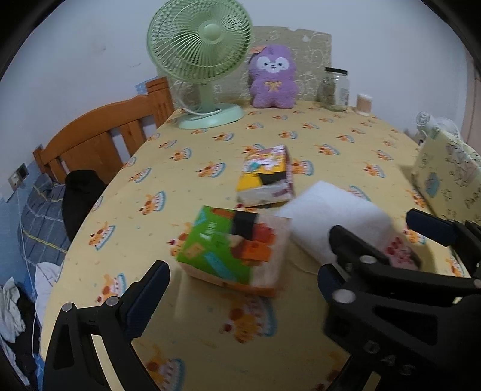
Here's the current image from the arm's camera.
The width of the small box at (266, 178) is five centimetres.
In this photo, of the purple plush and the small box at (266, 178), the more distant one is the purple plush.
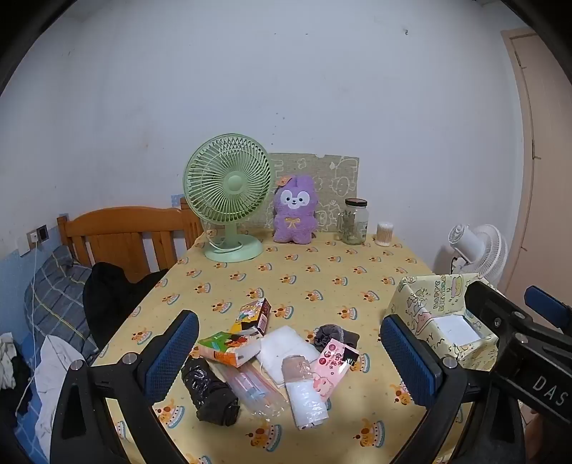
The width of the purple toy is twelve centimetres.
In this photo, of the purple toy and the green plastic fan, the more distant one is the purple toy.
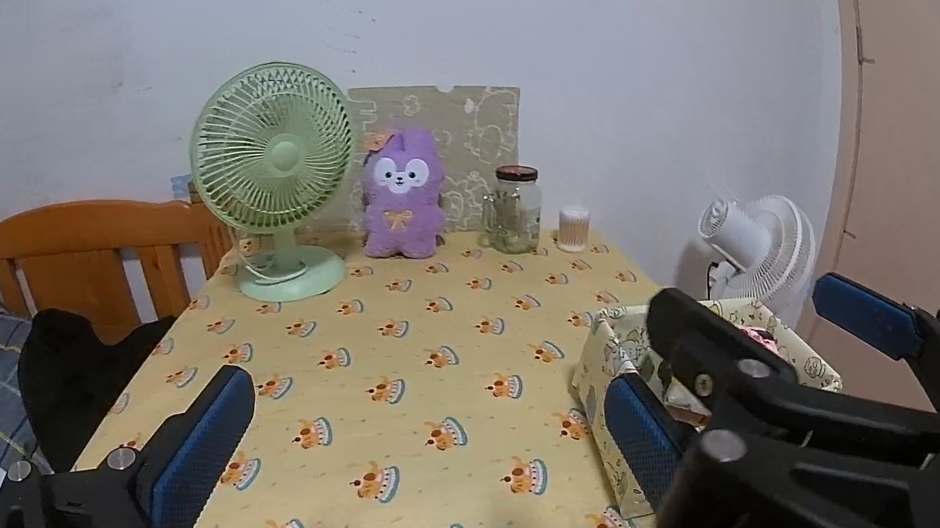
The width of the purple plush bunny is twelve centimetres.
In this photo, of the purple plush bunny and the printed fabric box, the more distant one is the purple plush bunny.
